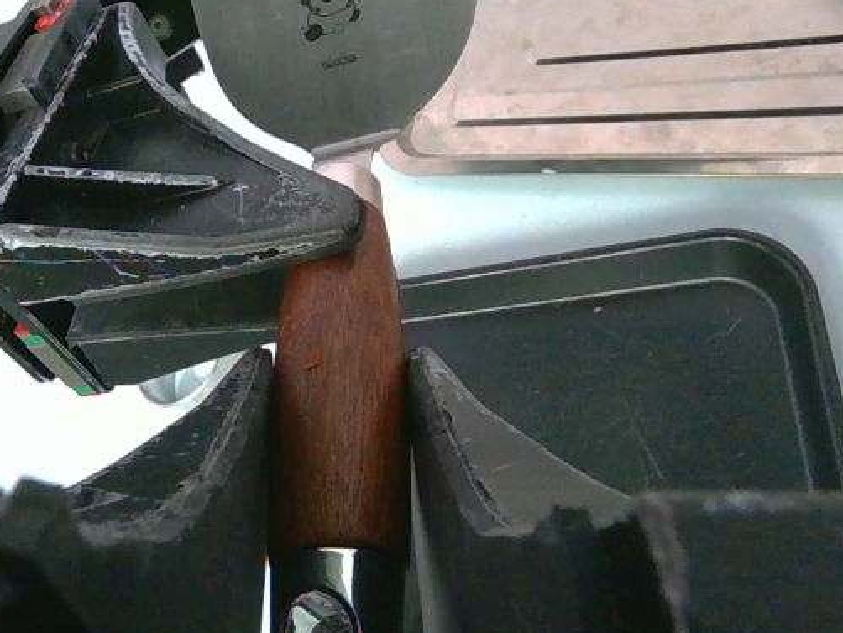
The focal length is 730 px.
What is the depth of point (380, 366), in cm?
12.8
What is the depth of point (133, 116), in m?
0.189
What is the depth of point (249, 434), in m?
0.102
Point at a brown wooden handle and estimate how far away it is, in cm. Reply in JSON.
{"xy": [340, 479], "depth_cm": 11.3}
